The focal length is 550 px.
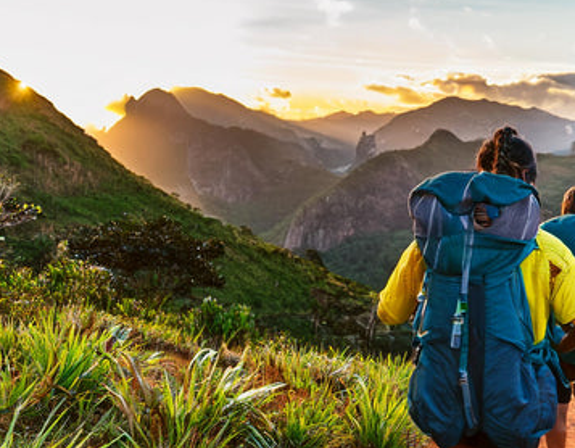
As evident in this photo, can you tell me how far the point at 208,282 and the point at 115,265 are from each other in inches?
134

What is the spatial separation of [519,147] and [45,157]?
56778 mm

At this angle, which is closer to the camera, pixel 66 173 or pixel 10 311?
pixel 10 311

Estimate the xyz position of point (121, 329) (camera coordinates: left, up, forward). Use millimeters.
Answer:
(1627, -1026, 5416)

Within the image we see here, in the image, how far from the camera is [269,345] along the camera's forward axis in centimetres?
628

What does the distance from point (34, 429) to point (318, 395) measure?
8.34ft

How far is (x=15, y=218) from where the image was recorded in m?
7.43

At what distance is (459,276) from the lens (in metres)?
2.33

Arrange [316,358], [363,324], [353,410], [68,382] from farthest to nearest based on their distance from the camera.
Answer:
[363,324] > [316,358] > [353,410] > [68,382]

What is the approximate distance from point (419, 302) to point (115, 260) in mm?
16802

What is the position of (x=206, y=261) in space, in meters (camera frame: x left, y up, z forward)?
(3.12, -1.44, 21.28)

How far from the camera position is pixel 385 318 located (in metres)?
2.82

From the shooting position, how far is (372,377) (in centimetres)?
583

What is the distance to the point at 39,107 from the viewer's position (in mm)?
66915

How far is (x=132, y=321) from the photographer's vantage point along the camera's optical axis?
6.50 meters

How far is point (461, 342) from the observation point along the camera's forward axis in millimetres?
2322

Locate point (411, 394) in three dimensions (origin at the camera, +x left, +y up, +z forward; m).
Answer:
(-0.56, -0.77, 2.57)

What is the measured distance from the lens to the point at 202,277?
1988 cm

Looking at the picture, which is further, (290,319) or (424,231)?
(290,319)

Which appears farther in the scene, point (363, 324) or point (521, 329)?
point (363, 324)

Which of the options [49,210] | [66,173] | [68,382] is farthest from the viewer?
[66,173]

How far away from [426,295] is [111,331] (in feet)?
9.60

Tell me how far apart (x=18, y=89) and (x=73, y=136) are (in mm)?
10671
